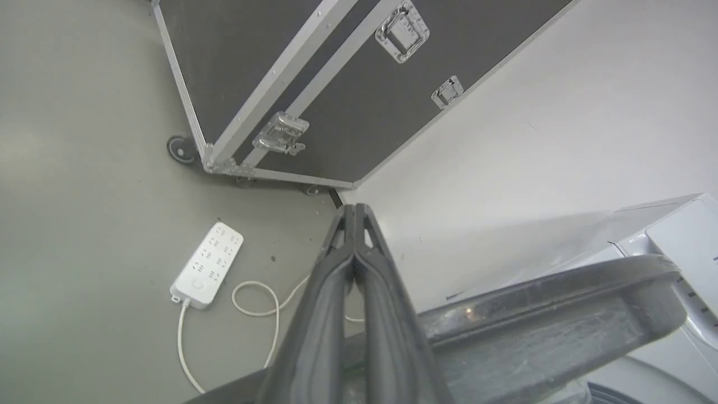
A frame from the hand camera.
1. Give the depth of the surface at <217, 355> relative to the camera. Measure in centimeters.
61.7 centimeters
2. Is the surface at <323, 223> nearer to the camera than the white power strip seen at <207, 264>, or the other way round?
The white power strip seen at <207, 264>
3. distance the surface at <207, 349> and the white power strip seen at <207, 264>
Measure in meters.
0.202 meters
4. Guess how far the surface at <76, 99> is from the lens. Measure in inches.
29.6 inches
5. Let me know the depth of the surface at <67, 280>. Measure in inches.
20.0 inches
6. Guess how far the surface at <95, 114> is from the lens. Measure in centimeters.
76.8 centimeters
